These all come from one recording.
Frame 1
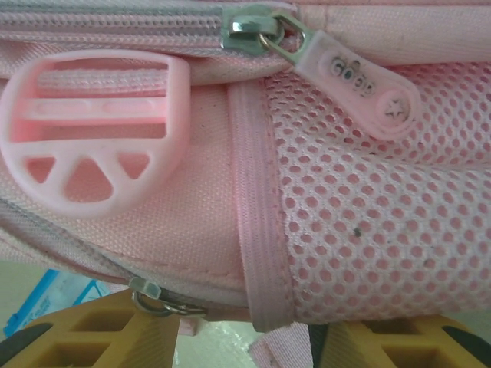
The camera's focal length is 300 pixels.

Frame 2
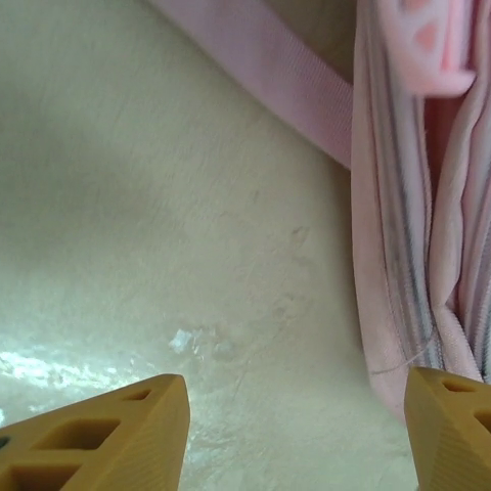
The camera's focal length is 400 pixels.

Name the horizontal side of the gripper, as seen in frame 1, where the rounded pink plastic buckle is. left
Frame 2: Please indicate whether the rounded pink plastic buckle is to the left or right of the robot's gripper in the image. right
